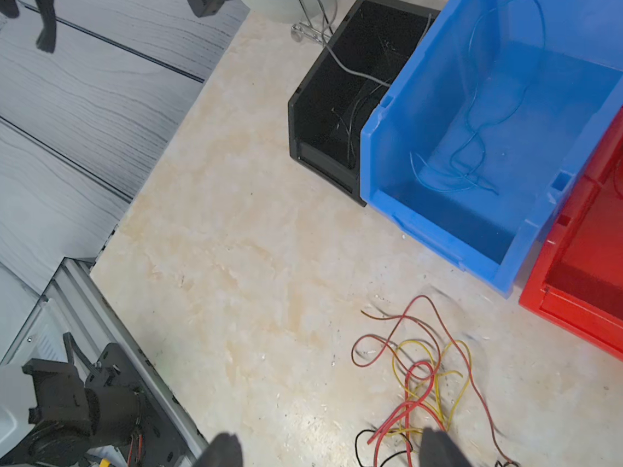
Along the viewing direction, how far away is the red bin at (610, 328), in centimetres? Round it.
25

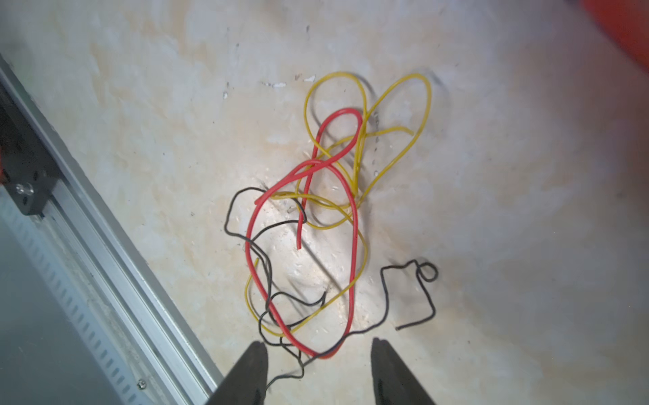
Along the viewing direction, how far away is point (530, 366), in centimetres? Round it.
13

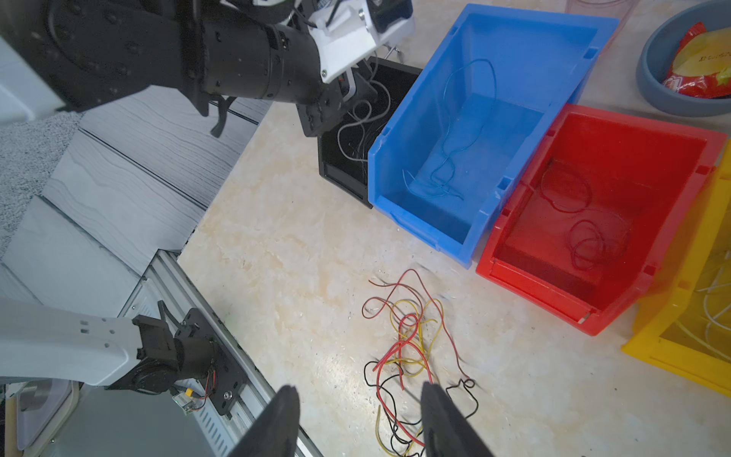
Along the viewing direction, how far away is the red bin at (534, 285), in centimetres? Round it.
26

